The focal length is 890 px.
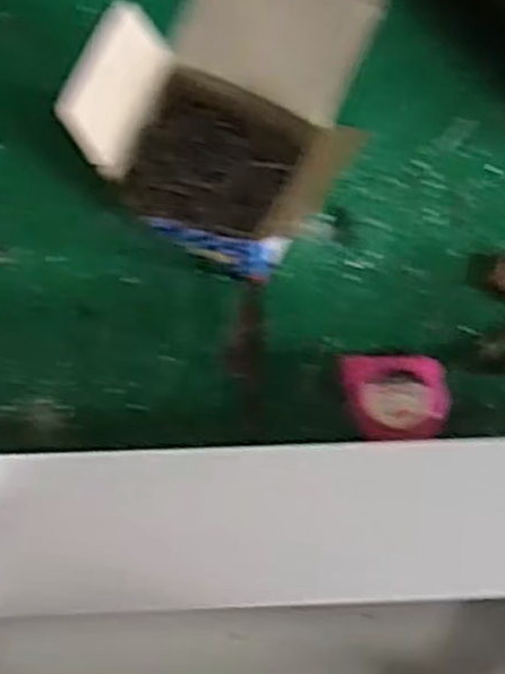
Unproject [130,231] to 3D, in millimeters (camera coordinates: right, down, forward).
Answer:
(-86, -75, 675)

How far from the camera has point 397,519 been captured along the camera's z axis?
24.67 inches

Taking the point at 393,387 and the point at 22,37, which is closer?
the point at 393,387

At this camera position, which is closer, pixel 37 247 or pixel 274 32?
pixel 274 32

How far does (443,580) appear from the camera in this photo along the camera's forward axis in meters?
0.616

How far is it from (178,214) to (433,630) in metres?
0.352

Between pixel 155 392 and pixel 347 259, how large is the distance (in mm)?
174

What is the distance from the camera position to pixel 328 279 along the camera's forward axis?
0.673m

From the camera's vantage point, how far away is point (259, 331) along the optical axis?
2.180 ft

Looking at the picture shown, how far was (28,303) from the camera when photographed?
26.43 inches

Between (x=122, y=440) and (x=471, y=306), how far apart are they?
0.906 feet

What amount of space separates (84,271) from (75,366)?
70mm

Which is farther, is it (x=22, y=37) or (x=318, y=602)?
(x=22, y=37)

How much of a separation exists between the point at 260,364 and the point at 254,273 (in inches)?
2.63

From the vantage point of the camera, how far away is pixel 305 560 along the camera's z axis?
0.627 m

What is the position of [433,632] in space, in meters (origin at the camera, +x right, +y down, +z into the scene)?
(0.129, 0.212, 0.612)

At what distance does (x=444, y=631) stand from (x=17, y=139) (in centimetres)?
47.4

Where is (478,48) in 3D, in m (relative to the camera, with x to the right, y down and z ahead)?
(0.179, -0.225, 0.708)

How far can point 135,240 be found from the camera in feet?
2.210

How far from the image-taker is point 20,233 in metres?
0.680

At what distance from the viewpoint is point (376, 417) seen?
63.3 cm
